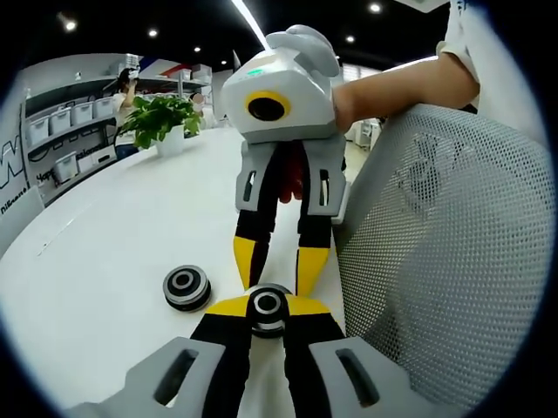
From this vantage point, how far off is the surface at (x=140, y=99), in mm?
528 millimeters.
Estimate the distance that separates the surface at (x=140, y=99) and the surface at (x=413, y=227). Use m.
approx 0.946 meters
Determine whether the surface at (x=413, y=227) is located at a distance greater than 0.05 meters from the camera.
yes
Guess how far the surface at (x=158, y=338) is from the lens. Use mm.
100 millimeters.
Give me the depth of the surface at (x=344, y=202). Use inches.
I'd say 4.7 inches.
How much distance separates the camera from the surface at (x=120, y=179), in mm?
It's about 471 millimeters away.
